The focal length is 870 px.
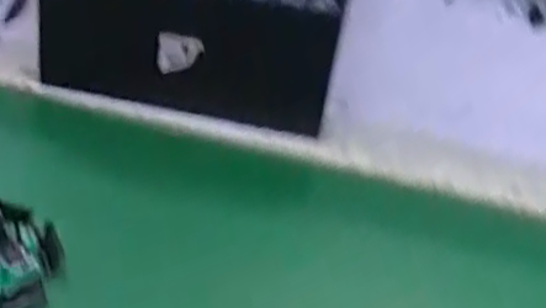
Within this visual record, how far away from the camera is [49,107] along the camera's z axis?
20.68 inches

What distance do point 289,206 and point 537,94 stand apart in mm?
309

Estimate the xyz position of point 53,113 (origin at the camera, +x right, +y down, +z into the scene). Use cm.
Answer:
(-13.3, -2.4, 52.1)

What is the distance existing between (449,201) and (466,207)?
0.011 meters

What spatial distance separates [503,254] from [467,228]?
30 millimetres

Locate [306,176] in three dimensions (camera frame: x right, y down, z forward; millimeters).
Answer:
(18, 13, 496)

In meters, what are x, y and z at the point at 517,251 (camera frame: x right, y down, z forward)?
(0.143, 0.057, 0.528)

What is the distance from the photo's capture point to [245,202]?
1.626 ft

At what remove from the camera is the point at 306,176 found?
0.496m

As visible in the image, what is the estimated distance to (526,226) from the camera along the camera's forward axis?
519mm

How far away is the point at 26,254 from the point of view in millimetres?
409

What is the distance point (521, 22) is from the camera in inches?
29.50

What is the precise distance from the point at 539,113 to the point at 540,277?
217mm

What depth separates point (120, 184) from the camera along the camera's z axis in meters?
0.499

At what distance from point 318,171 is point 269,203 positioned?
0.033 metres

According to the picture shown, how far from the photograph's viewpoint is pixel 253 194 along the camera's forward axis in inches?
19.45

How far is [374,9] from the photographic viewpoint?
0.691 metres

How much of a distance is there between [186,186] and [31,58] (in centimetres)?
15.6
